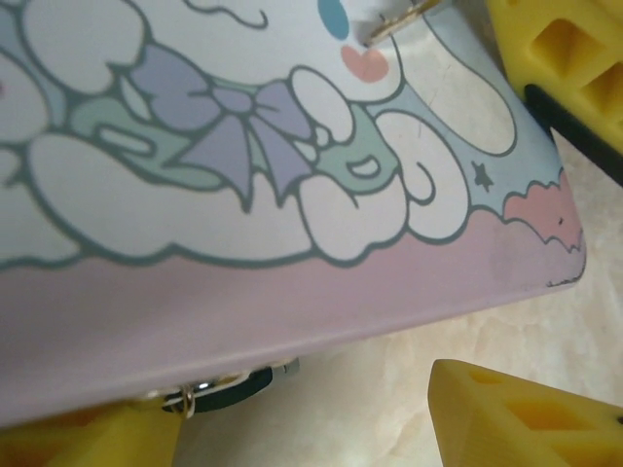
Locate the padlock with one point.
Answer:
(232, 385)

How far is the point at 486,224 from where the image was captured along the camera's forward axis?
0.064 meters

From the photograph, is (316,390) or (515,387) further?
(316,390)

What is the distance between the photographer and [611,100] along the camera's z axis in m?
0.074

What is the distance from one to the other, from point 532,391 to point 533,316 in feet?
0.512

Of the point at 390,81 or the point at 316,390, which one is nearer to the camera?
the point at 390,81

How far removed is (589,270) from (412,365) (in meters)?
0.194

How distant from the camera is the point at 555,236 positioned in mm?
78

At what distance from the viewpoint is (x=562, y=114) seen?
8.0cm

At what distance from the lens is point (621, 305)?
0.906ft

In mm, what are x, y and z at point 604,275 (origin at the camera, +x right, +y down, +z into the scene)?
(217, 28, 274)

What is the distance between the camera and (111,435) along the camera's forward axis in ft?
0.197

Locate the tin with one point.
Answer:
(292, 243)

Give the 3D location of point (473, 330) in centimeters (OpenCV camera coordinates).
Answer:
(7.7, 4.3, 17.4)

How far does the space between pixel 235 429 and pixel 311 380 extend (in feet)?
0.094

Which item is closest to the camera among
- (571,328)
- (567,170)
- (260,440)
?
(260,440)

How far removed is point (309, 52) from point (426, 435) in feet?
0.465

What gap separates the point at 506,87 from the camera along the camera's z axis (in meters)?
0.082

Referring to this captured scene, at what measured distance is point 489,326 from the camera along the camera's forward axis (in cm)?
18.2
